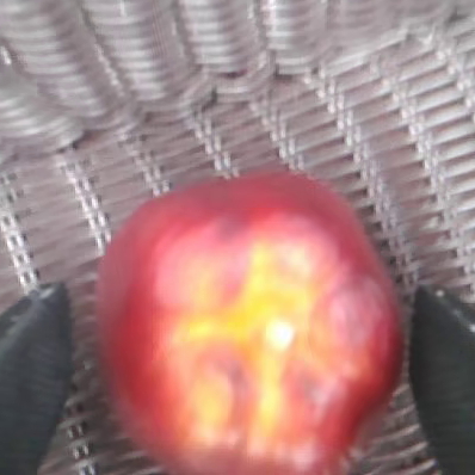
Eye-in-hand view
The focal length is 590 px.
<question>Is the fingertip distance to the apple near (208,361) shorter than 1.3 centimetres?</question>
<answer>No.</answer>
